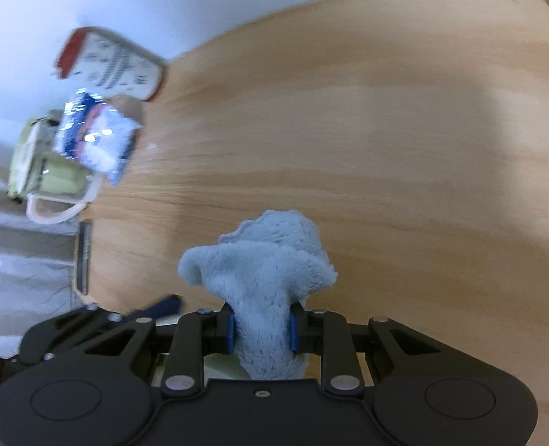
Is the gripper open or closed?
It is closed on the item it's holding.

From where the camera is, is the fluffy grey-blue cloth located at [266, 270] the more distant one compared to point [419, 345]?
Yes

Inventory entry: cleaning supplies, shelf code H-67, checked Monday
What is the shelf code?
H-67

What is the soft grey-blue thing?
A fluffy cloth

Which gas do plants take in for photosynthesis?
Carbon dioxide

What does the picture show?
A black gripper holds a fluffy grey-blue cloth above a wooden surface, with some containers and packaging at the upper left.

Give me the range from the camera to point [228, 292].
11.4 cm

